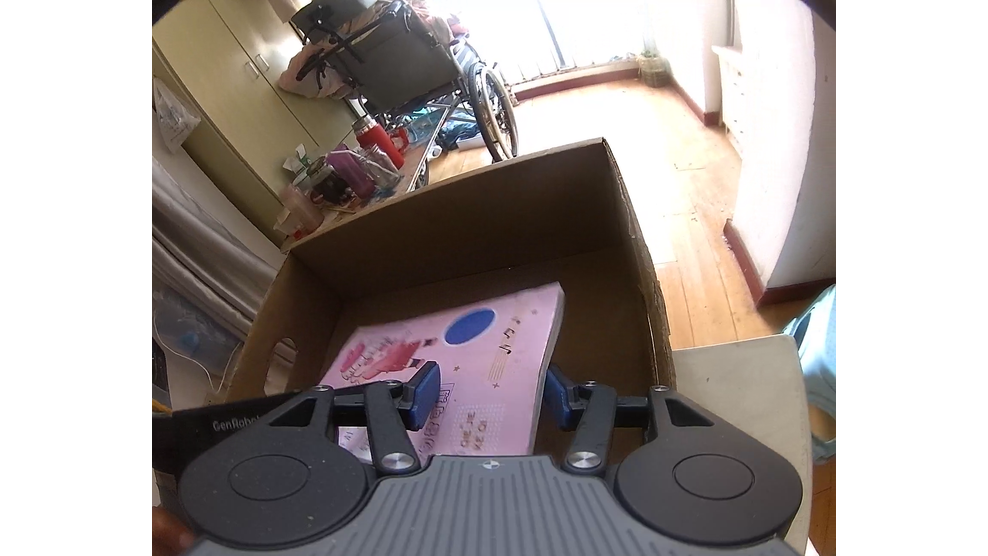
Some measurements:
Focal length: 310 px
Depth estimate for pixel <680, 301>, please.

Roughly 747 millimeters from the viewpoint.

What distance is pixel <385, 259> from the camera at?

Estimated at 333 millimeters.

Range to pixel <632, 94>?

Approximately 1397 millimeters.

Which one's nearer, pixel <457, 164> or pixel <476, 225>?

Pixel <476, 225> is closest.

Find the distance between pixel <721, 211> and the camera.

Somewhere near 827 millimeters.

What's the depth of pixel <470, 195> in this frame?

About 259 millimeters.

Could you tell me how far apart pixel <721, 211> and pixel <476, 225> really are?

It's about 958 millimeters.

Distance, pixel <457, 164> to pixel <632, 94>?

I get 1069 millimeters.

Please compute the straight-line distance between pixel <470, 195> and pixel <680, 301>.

The distance is about 716 millimeters.

